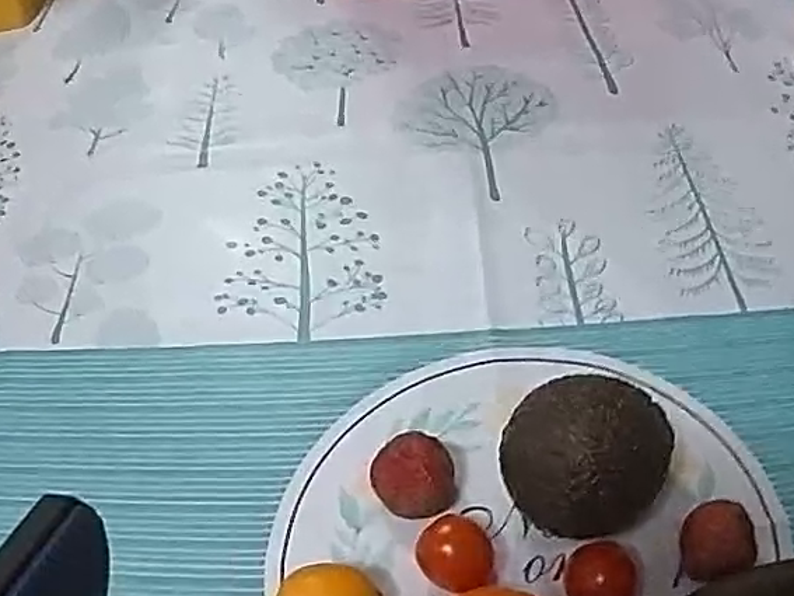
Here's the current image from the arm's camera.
Which half of a non-mirrored copy of this photo contains the avocado, left or right?
right
Would a gripper starting at the left edge of the image have less or more risk of hitting the avocado than one at the right edge?
less
